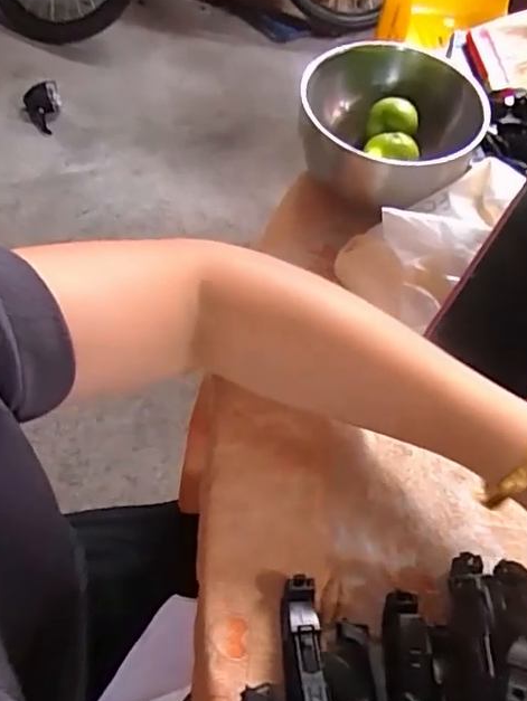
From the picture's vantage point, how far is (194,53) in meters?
1.699

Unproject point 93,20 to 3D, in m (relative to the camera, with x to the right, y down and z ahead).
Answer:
(-0.425, -0.825, 1.612)

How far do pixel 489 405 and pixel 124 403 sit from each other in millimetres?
977

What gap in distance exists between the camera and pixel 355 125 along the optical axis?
48.3 cm

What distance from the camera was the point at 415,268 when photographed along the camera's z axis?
15.78 inches

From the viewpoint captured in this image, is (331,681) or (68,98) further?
(68,98)

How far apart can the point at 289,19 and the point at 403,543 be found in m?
1.673

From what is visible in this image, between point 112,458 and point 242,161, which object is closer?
point 112,458

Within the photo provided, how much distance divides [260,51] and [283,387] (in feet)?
5.272

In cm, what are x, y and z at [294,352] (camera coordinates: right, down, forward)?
(1.7, 0.1, 33.0)

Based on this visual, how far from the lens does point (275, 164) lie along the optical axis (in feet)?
5.397

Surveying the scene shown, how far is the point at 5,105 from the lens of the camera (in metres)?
1.482

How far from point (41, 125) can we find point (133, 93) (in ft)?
0.803

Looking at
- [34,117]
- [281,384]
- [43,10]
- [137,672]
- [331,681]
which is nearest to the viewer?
[331,681]

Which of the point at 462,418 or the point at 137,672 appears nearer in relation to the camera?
the point at 462,418

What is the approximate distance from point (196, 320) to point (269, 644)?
0.170 m

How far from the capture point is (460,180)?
0.423 meters

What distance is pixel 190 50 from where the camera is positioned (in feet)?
5.585

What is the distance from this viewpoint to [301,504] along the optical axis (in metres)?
0.353

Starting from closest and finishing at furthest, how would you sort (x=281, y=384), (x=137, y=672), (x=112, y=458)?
1. (x=281, y=384)
2. (x=137, y=672)
3. (x=112, y=458)

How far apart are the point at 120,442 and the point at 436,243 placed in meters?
0.878

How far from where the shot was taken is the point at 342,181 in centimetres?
43.3

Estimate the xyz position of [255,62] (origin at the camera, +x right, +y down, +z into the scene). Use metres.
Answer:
(-0.020, -0.768, 1.702)
